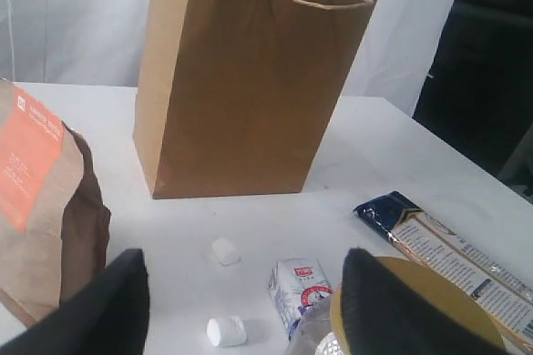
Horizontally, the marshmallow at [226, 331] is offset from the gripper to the left.
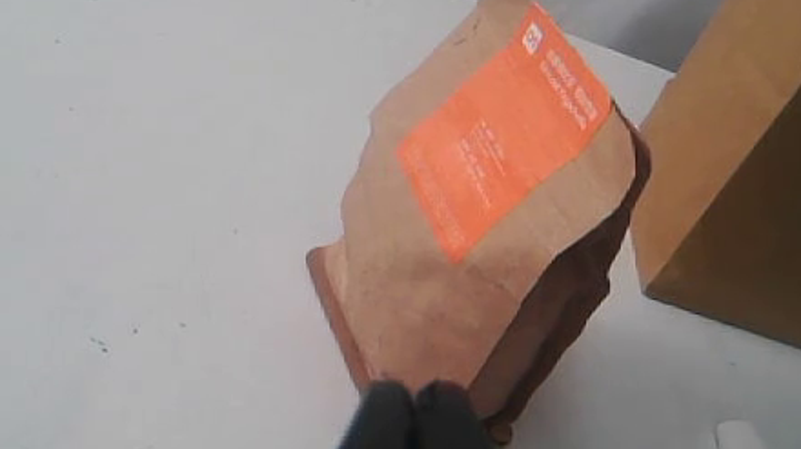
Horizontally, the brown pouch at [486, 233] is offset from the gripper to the right.
